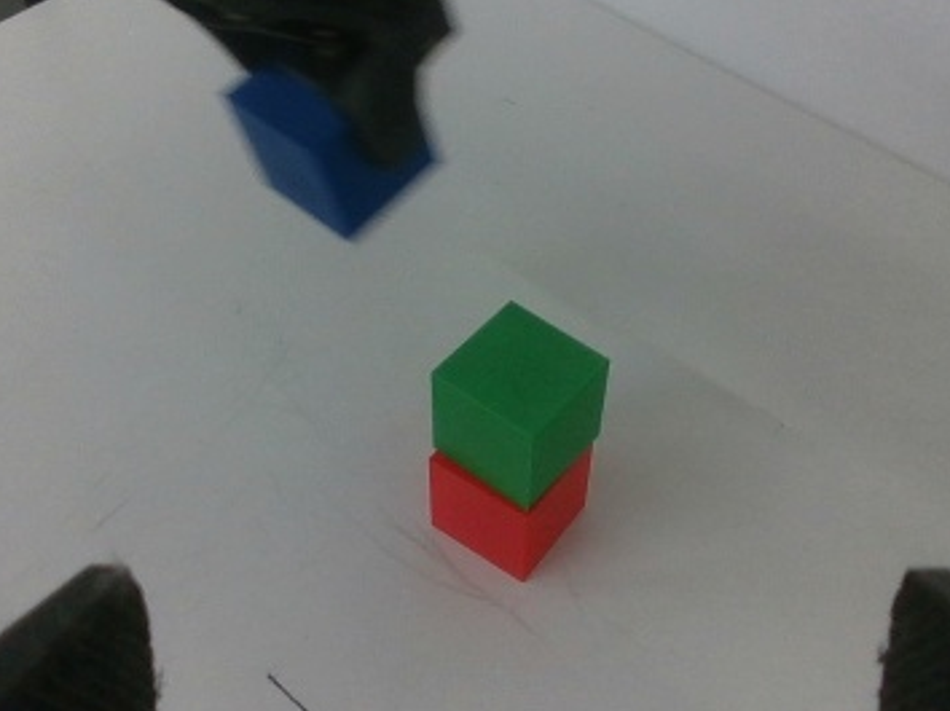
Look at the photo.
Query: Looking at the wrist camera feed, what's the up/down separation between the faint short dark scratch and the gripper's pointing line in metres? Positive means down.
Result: 0.241
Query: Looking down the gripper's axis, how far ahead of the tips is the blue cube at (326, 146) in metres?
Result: 0.292
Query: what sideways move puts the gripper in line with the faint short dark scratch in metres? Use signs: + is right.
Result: -0.071
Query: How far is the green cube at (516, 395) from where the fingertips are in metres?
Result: 0.338
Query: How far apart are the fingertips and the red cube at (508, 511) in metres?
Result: 0.370
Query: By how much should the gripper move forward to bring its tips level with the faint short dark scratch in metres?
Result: 0.301
